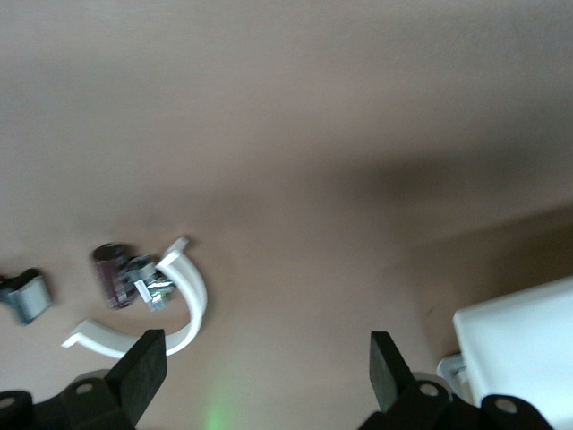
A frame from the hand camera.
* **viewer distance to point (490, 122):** 27.0 centimeters
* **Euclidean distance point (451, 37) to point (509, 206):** 15.8 centimeters
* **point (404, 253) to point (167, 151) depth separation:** 4.7 centimeters
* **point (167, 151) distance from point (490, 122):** 26.0 centimeters
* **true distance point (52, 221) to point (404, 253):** 33.7 centimeters
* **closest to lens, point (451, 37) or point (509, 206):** Point (451, 37)
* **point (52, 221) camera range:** 32.6 centimeters
